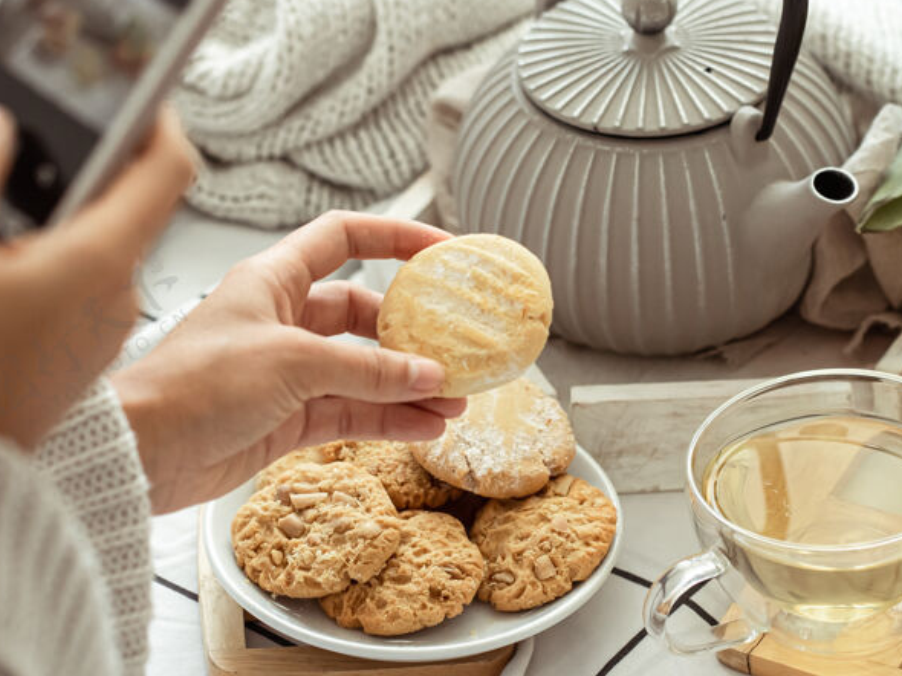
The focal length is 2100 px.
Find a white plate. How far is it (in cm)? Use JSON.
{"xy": [396, 649], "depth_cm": 72.5}
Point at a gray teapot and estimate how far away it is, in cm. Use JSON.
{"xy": [658, 133], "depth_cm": 81.4}
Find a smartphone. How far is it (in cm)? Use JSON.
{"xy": [78, 31], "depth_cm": 59.0}
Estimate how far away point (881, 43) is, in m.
0.910
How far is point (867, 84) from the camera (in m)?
0.912
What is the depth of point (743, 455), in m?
0.753
